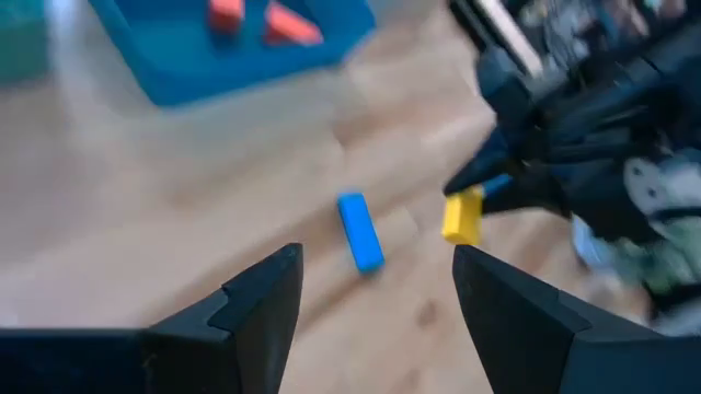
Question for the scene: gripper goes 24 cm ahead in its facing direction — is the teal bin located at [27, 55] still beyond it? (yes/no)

No

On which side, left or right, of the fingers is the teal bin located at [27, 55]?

Left

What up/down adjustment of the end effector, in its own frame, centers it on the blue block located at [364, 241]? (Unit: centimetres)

Down 10.1 cm

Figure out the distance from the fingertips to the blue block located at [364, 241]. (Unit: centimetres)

23.9 cm

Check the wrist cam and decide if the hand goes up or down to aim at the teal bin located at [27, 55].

Up

